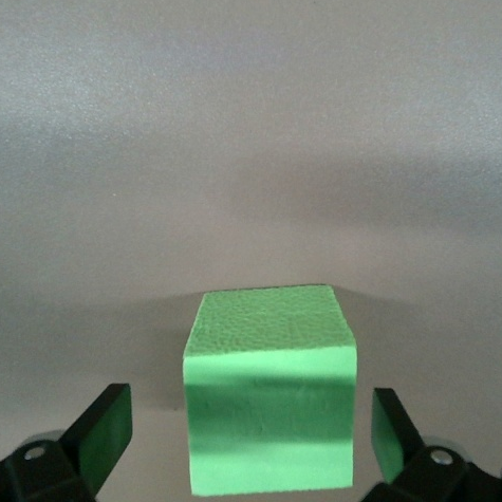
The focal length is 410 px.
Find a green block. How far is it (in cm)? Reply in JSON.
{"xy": [271, 353], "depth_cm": 13.8}
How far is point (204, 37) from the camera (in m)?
0.16
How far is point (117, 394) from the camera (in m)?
0.14
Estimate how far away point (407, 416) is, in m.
0.13
